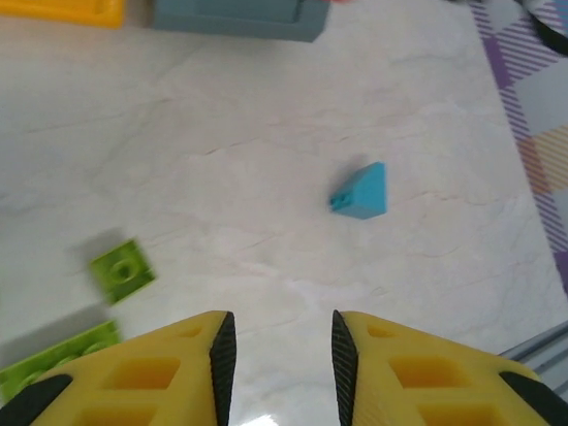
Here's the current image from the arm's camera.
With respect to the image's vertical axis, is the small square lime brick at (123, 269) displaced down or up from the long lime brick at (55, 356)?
up
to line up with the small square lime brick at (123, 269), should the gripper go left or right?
left
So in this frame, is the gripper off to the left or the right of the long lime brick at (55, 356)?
right
